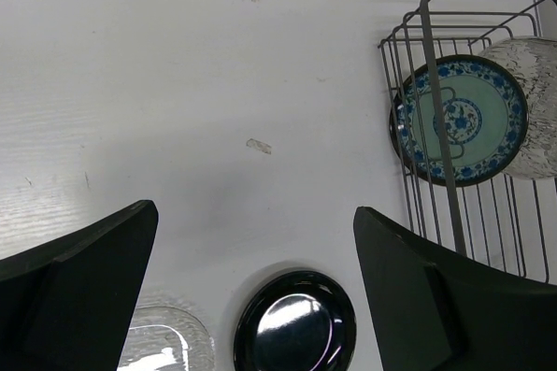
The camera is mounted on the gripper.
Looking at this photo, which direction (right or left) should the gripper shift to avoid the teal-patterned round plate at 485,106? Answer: left
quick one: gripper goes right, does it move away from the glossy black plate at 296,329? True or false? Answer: false
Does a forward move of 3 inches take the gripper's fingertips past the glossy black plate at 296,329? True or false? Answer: true
